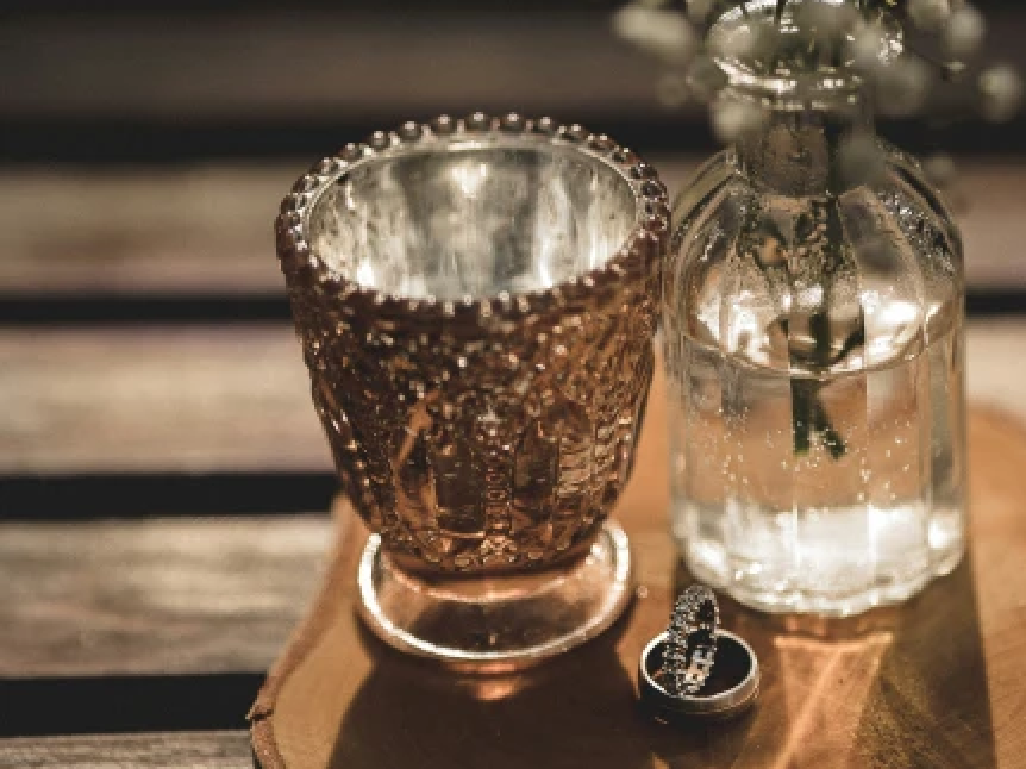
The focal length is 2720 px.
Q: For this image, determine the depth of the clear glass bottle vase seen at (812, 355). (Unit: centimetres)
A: 50.1 cm
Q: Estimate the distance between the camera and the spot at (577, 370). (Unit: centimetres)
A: 48.0 cm
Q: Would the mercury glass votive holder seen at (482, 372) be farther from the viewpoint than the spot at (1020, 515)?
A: no
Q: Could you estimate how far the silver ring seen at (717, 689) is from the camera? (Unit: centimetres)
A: 49.3 cm
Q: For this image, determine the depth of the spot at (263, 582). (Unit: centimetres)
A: 57.3 cm
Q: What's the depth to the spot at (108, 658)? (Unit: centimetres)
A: 54.8 cm
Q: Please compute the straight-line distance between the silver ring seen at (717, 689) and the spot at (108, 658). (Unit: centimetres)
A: 13.3 cm
